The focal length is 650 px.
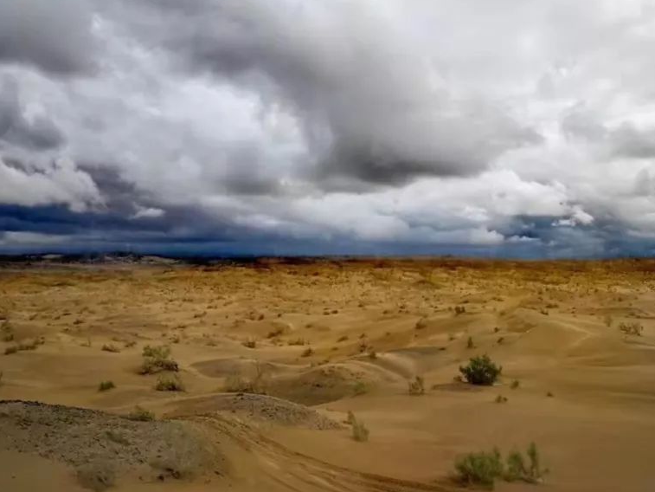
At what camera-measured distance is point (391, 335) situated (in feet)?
72.4

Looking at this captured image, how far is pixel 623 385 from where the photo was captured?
41.0 feet

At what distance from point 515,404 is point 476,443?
270 centimetres

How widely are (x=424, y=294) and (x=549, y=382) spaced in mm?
26397

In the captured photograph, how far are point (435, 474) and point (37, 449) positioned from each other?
4206mm

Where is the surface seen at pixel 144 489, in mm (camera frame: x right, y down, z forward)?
(-1678, 2244, 6276)

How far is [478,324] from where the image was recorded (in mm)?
21654

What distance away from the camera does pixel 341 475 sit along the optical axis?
7.40m

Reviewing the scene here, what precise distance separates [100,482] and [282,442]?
9.39 feet

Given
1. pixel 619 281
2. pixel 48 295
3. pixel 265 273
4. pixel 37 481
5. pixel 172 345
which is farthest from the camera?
pixel 265 273

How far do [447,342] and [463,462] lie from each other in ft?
41.7

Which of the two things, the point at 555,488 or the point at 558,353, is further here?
the point at 558,353

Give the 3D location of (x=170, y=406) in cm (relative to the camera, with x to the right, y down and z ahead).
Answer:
(-271, 278, 1171)

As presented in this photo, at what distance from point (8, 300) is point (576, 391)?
3279cm

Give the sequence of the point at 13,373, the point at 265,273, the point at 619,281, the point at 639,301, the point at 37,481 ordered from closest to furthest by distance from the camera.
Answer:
the point at 37,481 < the point at 13,373 < the point at 639,301 < the point at 619,281 < the point at 265,273

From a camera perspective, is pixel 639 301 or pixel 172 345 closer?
pixel 172 345

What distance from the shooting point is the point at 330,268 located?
253ft

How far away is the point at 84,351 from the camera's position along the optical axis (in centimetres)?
1905

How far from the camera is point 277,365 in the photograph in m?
17.5

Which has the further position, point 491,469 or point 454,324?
point 454,324

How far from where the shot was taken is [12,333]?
21914 mm

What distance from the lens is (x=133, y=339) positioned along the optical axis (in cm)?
2225

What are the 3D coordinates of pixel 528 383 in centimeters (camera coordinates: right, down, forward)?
(422, 289, 1353)
